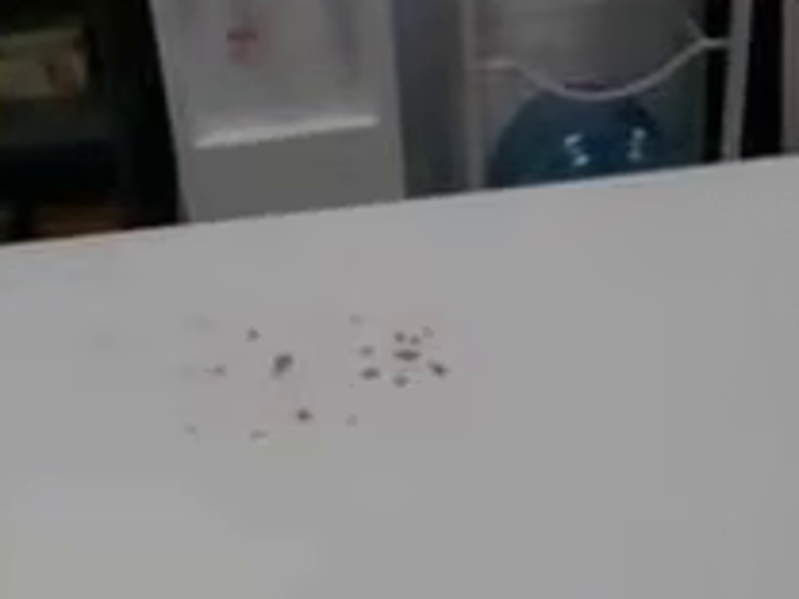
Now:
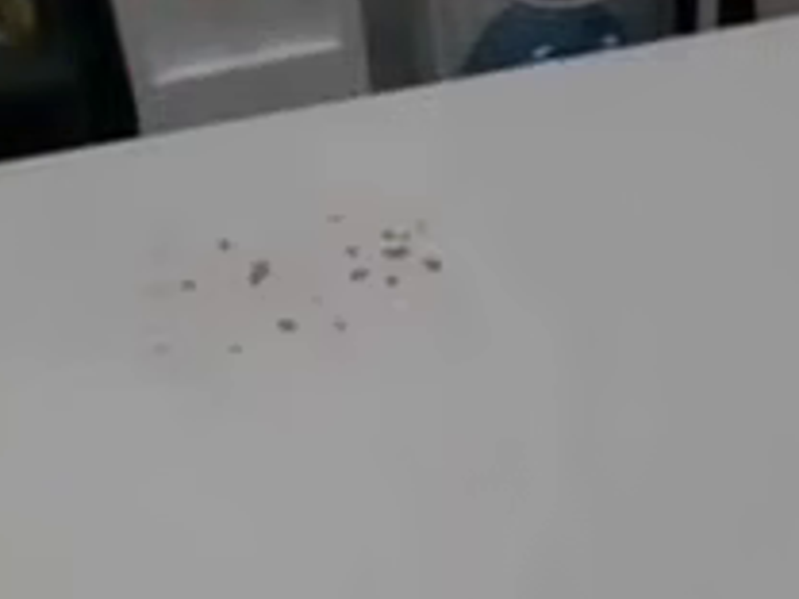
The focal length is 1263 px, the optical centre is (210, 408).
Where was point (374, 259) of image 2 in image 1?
[386, 359]
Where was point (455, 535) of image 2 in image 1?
out of view
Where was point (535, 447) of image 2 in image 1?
[515, 544]
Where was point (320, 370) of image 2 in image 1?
[331, 459]
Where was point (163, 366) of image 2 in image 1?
[191, 445]
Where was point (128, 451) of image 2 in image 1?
[156, 520]
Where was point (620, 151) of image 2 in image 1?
[616, 274]
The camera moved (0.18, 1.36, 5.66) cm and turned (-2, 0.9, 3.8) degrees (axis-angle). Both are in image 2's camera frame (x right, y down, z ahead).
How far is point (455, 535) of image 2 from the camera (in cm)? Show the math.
Match in image 1: out of view, so can't triangulate
Estimated depth ≈ 37.1 cm
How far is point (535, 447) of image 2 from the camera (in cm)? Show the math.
Match in image 1: (515, 544)
Lens distortion: small
Without the rotation = (515, 544) rotated by (2, -0.9, -3.8) degrees = (500, 479)
Shift in x = 500 − 535 = -35 px
Pixels from centre = 500 − 210 = 290 px
Depth = (focal length × move right − pixels from centre × move ahead) ÷ shift = (1263 × 0.18 − 290 × 5.66) ÷ (-35) = (227.34 − 1641.4) ÷ (-35) = -1414.06 ÷ (-35) = 40.4 cm
